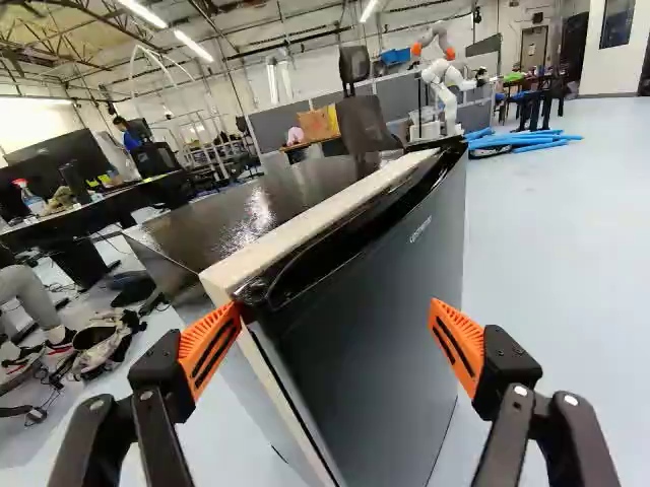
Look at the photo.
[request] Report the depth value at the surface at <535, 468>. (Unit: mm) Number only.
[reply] 603
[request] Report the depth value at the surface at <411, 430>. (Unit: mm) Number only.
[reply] 431
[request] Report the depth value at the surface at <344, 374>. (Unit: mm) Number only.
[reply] 230
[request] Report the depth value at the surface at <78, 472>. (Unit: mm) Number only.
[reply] 74
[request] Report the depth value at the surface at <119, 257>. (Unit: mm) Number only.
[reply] 2879
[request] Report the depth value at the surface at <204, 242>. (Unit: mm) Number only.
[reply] 256
